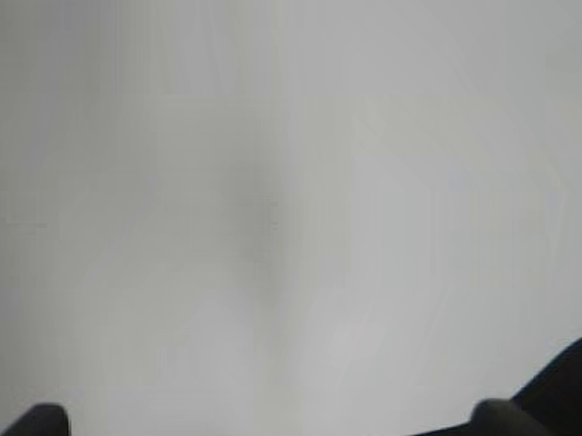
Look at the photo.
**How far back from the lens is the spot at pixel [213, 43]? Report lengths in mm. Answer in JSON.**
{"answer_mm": 247}

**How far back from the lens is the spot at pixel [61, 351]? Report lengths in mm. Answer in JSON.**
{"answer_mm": 250}

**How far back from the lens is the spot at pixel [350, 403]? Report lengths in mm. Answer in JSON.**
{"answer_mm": 261}

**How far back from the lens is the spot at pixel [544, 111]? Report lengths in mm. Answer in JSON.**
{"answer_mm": 259}

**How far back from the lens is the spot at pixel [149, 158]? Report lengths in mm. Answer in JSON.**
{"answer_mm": 248}

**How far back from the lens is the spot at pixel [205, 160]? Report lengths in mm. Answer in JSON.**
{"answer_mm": 250}

